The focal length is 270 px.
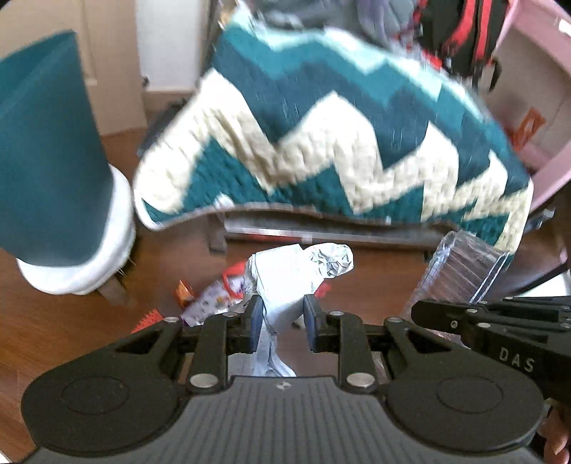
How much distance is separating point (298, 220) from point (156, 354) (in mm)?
476

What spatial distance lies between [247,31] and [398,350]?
481mm

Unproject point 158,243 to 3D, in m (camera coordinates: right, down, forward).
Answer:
(-0.285, 0.013, 0.569)

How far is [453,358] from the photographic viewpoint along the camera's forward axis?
6.2cm

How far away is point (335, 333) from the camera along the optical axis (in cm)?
9.4

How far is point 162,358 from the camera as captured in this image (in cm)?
6.9

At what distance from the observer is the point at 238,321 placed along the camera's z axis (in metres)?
0.10

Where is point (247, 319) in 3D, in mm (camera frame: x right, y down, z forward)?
(-14, 32, 101)

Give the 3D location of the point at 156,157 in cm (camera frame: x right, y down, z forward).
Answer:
(-14.6, -9.2, 27.5)

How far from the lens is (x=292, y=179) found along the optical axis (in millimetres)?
345

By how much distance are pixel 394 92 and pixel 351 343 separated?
0.39m

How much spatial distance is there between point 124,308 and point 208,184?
1.172 feet

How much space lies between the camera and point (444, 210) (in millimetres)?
413

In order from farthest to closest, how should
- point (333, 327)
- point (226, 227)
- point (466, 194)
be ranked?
point (226, 227) > point (466, 194) > point (333, 327)

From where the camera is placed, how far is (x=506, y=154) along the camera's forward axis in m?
0.36

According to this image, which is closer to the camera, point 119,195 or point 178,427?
point 178,427

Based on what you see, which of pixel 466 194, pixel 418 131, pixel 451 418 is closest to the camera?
pixel 451 418

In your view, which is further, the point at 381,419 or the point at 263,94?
the point at 263,94

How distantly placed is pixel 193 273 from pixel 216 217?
6.27 inches

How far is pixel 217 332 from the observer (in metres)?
0.08

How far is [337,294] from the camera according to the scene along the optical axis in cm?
60.3

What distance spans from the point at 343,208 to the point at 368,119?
0.491ft

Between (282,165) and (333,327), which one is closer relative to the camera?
(333,327)
